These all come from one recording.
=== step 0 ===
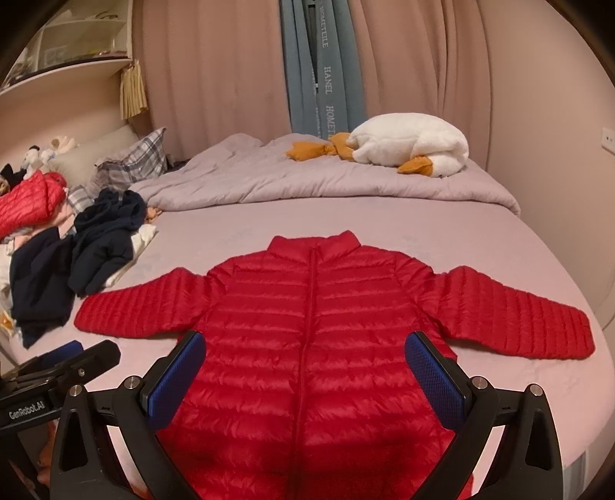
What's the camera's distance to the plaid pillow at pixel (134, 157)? Roughly 36.2 in
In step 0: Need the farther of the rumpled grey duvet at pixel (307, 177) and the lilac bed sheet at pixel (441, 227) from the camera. The rumpled grey duvet
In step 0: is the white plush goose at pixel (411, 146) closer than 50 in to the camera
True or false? True
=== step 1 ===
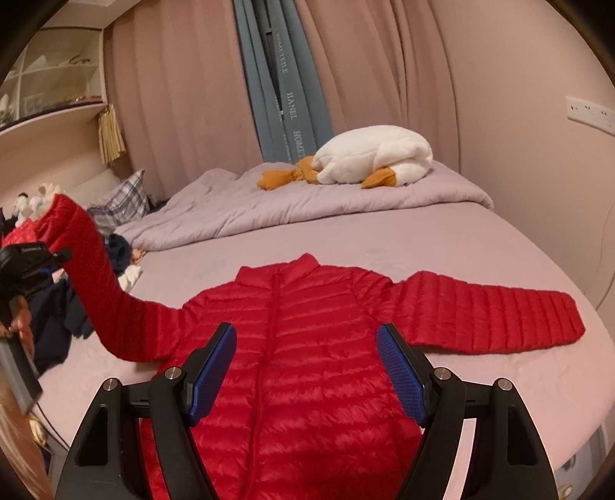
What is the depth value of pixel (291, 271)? Roughly 19.7 in
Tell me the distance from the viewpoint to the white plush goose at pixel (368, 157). Roughly 30.4 in
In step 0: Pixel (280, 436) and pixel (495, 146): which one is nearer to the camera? Pixel (280, 436)
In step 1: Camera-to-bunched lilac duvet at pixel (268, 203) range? Roughly 32.2 in
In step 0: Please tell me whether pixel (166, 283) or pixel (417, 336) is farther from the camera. Pixel (166, 283)
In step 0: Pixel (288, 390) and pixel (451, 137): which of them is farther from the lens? Pixel (451, 137)
